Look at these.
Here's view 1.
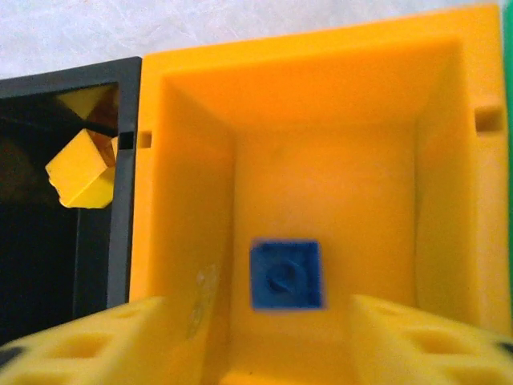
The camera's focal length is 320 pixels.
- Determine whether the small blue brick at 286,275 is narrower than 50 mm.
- Yes.
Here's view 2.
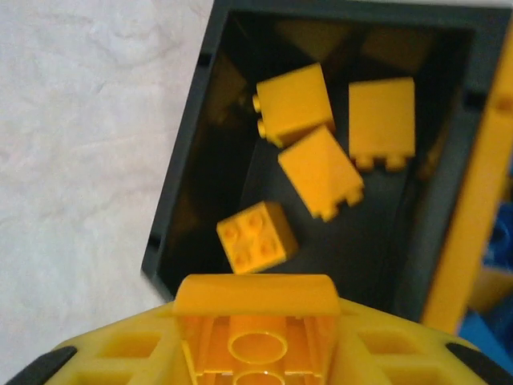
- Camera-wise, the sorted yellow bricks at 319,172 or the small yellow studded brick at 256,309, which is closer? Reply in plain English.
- Looking at the sorted yellow bricks at 319,172 and the small yellow studded brick at 256,309, what sits nearer the lens is the small yellow studded brick.
